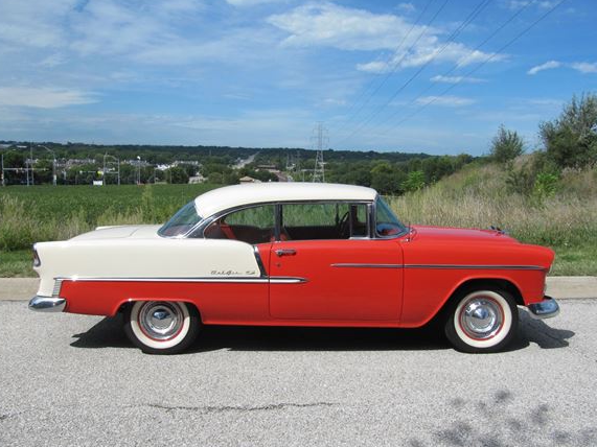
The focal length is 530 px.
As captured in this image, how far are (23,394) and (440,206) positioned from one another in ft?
32.1

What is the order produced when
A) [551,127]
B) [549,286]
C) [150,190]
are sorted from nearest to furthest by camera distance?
[549,286] → [150,190] → [551,127]

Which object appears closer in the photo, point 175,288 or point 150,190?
point 175,288

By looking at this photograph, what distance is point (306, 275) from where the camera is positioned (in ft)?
13.8

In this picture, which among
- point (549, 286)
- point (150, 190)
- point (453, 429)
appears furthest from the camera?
point (150, 190)

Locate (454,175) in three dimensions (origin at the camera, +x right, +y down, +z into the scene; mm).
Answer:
(11174, -3411, 38087)

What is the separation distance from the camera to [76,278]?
428cm

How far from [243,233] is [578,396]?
9.26 feet

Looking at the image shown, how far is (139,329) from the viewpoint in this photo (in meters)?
4.39

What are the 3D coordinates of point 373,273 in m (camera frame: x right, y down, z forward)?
(0.60, 0.40, 4.24)

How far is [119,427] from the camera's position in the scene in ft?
10.5

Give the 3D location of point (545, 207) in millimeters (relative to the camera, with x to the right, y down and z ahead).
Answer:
(5297, -347, 11380)

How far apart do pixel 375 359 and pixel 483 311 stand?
1.00 m

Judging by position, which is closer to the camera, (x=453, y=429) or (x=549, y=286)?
(x=453, y=429)

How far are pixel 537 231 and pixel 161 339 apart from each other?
778 cm

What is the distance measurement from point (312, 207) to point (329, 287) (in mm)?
727

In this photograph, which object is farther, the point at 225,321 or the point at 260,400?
the point at 225,321

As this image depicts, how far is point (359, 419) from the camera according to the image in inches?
130

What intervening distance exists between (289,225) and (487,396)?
79.4 inches

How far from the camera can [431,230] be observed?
5.01 m

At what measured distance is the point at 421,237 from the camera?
4556mm

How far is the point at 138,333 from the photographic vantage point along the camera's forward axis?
4389mm

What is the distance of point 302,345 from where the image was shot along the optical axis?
15.4 ft
